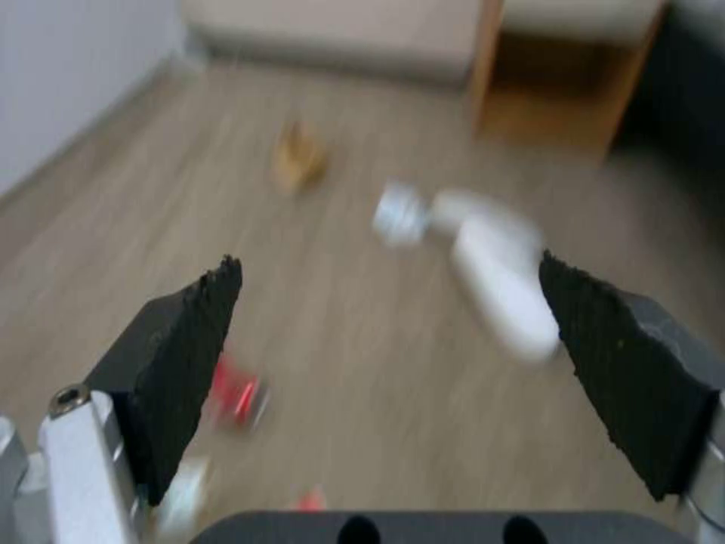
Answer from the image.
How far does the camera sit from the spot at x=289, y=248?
Looks like 811 millimetres.
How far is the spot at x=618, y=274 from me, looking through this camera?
It's roughly 812 millimetres from the lens.
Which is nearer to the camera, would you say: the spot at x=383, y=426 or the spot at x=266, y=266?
The spot at x=383, y=426 sits closer.
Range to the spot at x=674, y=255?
About 855 millimetres.
